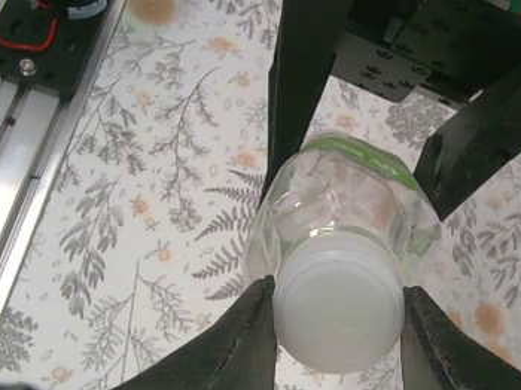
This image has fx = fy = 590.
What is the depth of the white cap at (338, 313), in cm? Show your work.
Actual size ≈ 3.4 cm
Edge pixels: (338, 231), (338, 372)
Size in pixels = 372 - 231 = 141 px
Depth = focal length · actual size / size in pixels = 590 · 3.4 / 141 = 14.2 cm
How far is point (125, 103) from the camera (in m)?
0.474
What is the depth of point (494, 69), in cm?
20.4
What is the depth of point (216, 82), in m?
0.513
